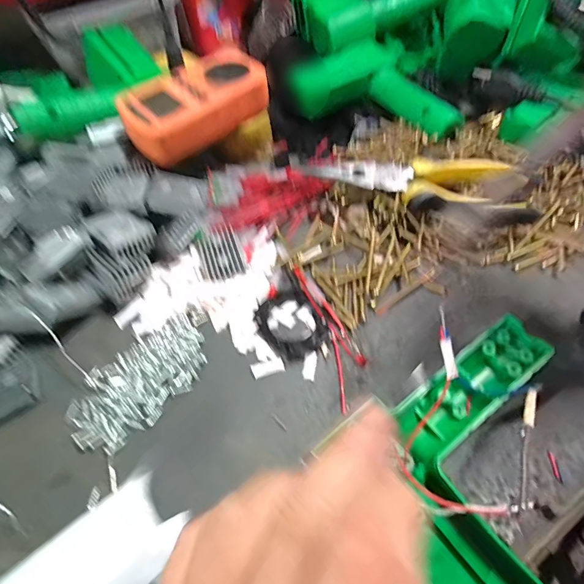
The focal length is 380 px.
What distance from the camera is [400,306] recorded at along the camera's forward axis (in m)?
0.28

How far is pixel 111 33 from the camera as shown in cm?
38.3

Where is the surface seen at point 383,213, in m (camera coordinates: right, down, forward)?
(0.076, -0.066, 0.313)

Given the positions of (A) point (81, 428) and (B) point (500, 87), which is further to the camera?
(B) point (500, 87)

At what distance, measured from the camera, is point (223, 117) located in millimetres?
326

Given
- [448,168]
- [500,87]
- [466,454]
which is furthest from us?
[500,87]

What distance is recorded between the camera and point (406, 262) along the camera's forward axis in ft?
0.98

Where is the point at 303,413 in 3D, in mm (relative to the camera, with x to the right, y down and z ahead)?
(8, 79, 246)

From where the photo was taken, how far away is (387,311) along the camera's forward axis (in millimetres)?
282

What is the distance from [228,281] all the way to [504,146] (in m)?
0.28

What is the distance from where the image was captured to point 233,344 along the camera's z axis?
0.27 meters

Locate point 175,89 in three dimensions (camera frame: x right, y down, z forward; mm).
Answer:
(-101, -176, 328)

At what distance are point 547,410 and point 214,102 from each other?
0.34 meters

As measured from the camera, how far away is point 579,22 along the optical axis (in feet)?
1.12

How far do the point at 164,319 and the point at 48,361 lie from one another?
0.285 feet

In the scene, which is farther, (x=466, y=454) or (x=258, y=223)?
(x=258, y=223)

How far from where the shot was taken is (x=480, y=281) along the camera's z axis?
11.43 inches

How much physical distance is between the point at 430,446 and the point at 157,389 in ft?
0.57

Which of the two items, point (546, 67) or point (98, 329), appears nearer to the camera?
point (98, 329)

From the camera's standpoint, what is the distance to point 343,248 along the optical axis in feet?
1.04

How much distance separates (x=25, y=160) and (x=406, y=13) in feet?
1.34

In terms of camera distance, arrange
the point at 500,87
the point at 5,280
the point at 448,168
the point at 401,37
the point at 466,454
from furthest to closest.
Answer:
the point at 401,37
the point at 500,87
the point at 448,168
the point at 5,280
the point at 466,454

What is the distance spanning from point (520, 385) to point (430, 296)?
9.0 cm
